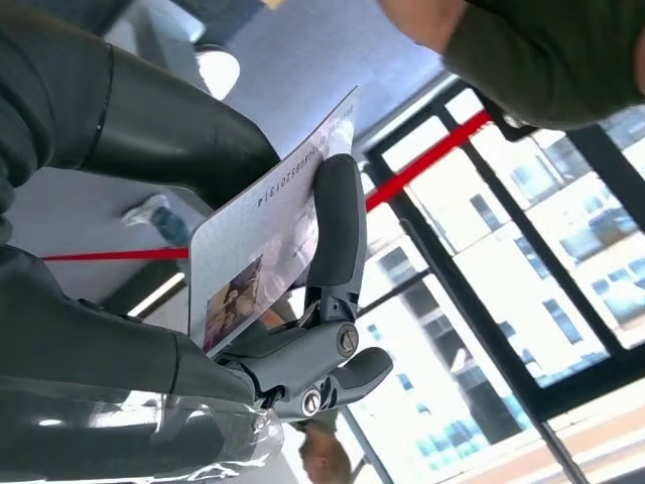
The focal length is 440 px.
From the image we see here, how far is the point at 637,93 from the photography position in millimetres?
651

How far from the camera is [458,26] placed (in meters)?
0.668

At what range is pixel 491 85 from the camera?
2.275 ft

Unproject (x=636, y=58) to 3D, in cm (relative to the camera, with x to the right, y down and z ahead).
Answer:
(44.7, -26.1, 62.7)

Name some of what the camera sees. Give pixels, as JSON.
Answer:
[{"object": "ID card", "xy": [265, 236]}]

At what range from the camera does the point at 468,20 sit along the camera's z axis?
66.3 centimetres

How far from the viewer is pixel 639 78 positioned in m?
0.634

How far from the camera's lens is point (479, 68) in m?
0.684

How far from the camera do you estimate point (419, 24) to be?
679 millimetres

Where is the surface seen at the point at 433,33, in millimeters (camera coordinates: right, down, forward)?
(173, -325, 682)

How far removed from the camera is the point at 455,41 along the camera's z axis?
0.679 m
